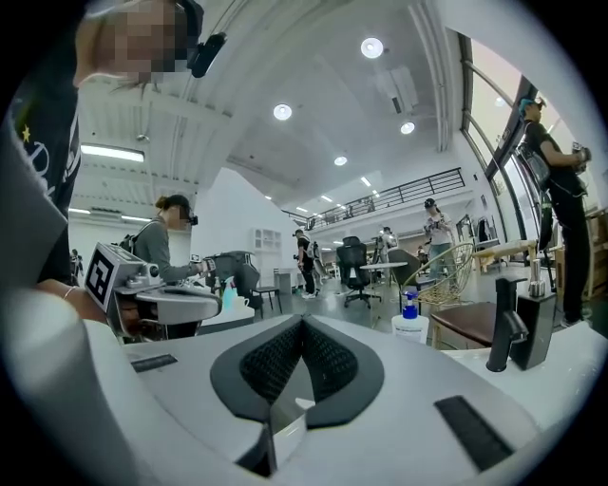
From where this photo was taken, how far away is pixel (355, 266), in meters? 2.097 meters
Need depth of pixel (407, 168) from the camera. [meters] 5.042 meters
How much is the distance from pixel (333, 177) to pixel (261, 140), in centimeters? 398.3 centimeters
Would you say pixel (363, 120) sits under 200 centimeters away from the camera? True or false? false
